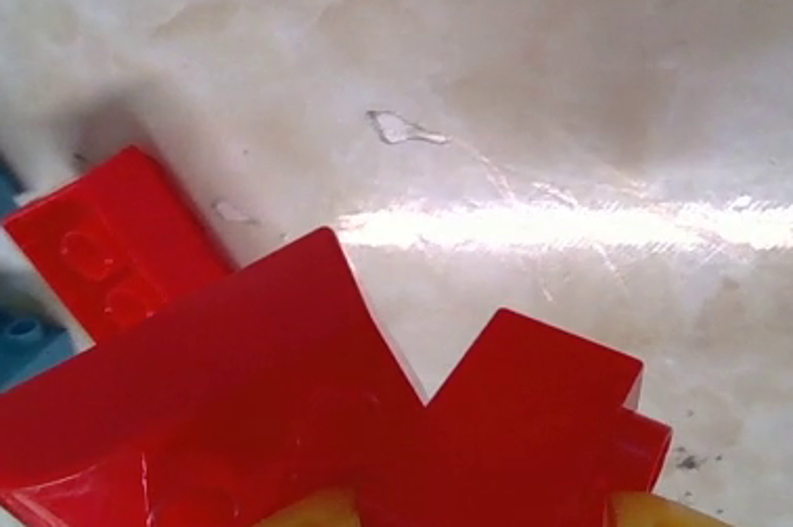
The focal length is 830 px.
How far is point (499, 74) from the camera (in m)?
0.156
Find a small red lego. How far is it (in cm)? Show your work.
Pixel: (116, 239)
Edges: (49, 284), (189, 204)
Apparent span = sqrt((189 - 49)^2 + (284 - 204)^2) = 161 px
Physical span: about 3.7 cm
Distance = focal length * physical span / apparent span = 830 * 3.7 / 161 = 19.1 cm
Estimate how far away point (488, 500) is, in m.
0.079
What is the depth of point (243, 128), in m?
0.181
